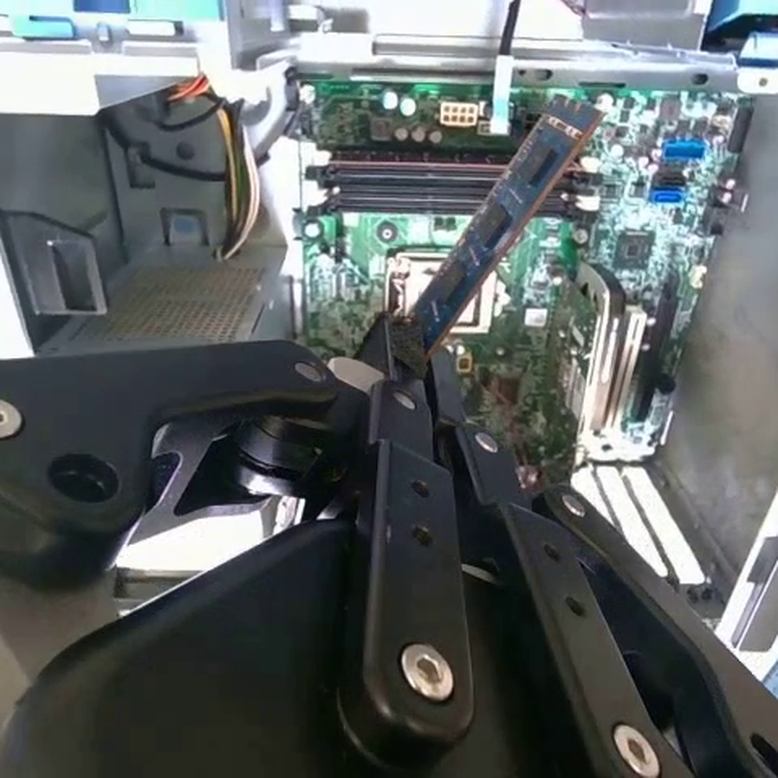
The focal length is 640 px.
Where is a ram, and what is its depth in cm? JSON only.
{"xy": [506, 219], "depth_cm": 14.3}
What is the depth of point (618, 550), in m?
0.107
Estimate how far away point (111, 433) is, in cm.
7.5
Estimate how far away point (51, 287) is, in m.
0.240
